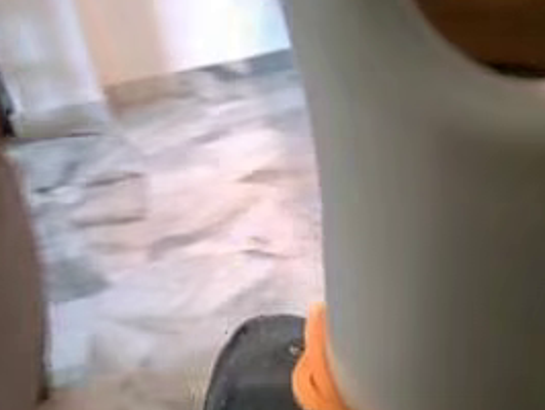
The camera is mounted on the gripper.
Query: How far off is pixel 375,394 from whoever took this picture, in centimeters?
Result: 5.7
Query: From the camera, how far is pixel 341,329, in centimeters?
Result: 5.8
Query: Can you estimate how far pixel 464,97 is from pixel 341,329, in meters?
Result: 0.022
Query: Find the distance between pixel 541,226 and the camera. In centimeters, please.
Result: 7.1
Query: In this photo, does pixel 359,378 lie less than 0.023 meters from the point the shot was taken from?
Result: nope
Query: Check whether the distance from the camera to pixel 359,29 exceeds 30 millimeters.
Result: yep
